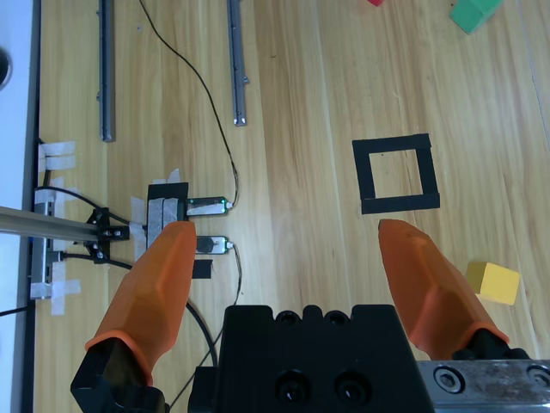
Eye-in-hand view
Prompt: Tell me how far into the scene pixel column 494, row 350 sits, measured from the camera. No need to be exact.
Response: 9 cm

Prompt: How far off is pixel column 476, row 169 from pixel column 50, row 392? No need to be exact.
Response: 63 cm

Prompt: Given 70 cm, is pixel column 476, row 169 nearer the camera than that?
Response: yes

